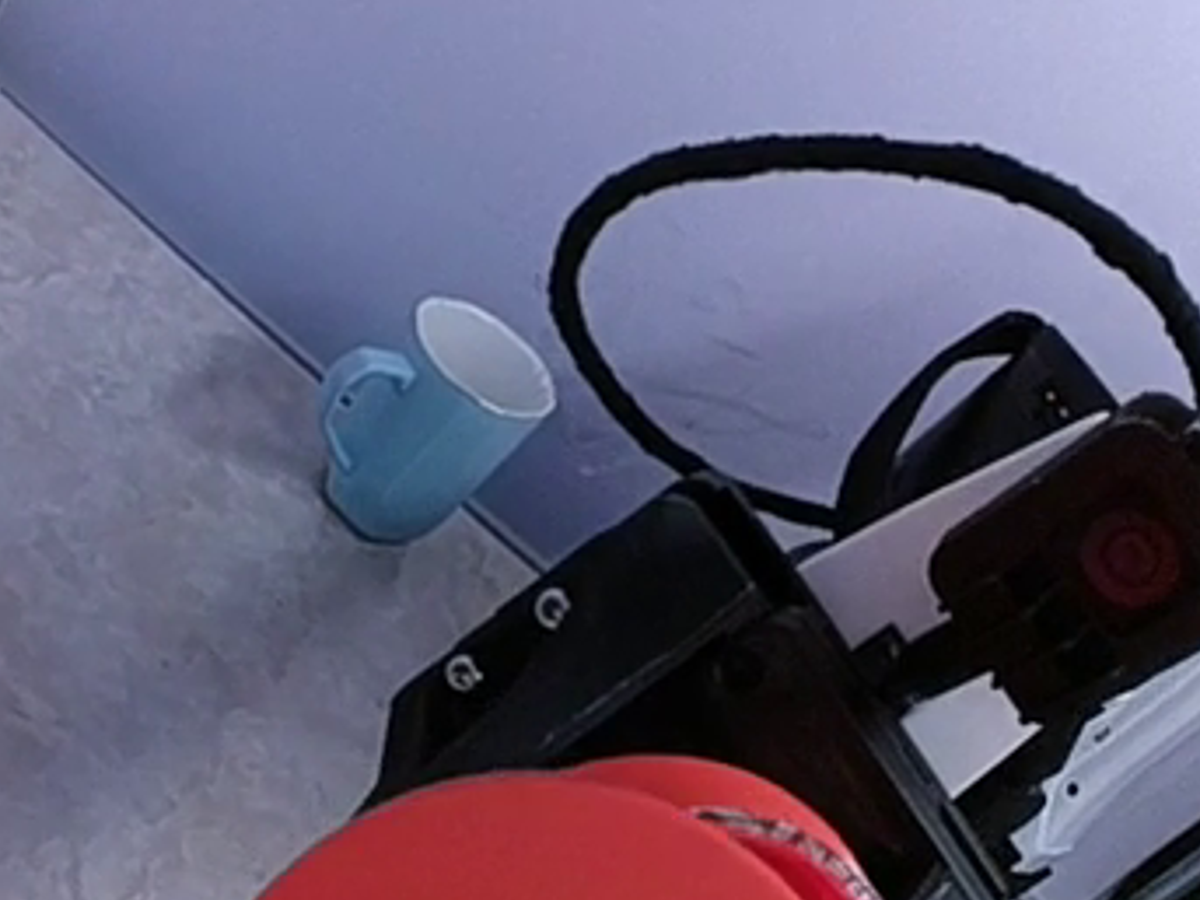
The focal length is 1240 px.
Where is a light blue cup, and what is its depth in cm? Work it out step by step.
Position in the image: (428, 418)
Opposite edges: (331, 501), (506, 325)
Span in pixels = √((506 - 331)² + (501 - 325)²) = 248 px
Real span ≈ 12.6 cm
Depth = focal length · real span / span in pixels = 1240 · 12.6 / 248 = 63.0 cm
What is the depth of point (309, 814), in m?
0.48
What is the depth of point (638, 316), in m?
0.72
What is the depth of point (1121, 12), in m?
0.57
